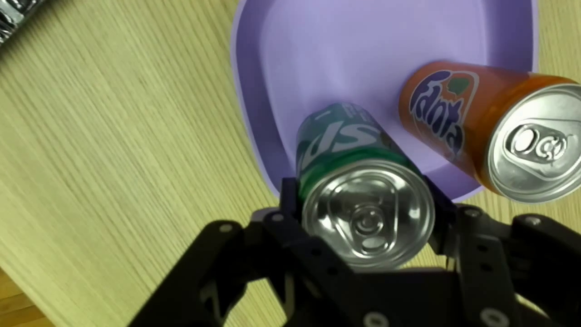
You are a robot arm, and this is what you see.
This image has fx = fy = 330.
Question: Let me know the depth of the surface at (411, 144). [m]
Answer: About 0.249 m

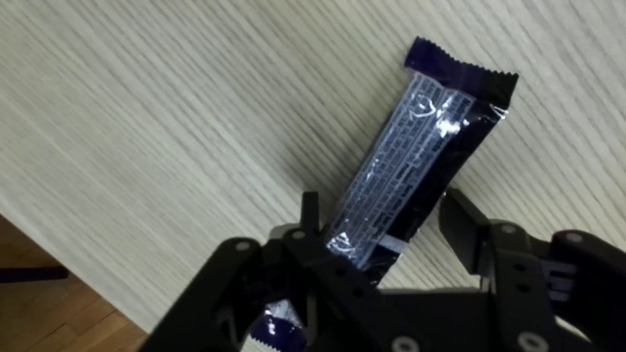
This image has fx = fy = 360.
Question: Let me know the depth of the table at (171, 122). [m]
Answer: About 0.164 m

